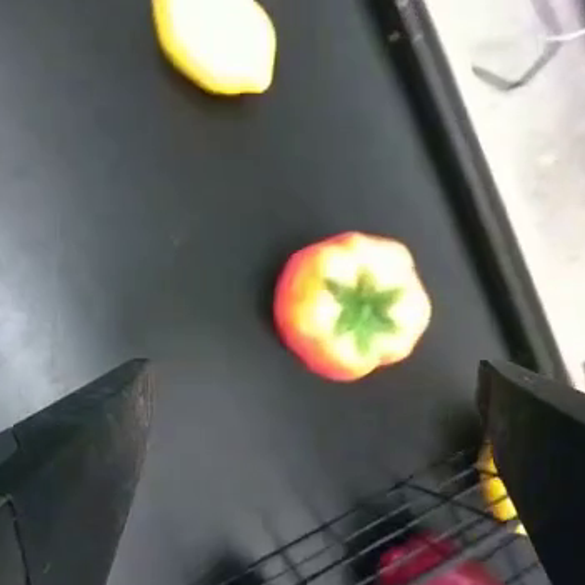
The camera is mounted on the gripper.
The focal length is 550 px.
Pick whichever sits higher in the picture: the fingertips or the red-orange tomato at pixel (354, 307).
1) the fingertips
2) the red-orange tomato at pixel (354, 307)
2) the red-orange tomato at pixel (354, 307)
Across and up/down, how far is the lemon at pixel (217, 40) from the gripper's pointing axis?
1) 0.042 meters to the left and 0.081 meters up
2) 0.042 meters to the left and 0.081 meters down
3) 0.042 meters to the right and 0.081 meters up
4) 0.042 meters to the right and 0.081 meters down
1) 0.042 meters to the left and 0.081 meters up
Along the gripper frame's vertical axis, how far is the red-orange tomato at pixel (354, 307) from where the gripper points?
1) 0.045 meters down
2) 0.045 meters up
1) 0.045 meters down
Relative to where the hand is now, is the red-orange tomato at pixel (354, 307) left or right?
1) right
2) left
1) right
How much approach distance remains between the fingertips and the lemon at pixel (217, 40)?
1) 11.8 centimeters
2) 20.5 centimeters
2) 20.5 centimeters
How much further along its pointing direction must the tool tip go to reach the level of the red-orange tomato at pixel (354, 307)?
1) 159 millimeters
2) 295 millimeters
1) 159 millimeters
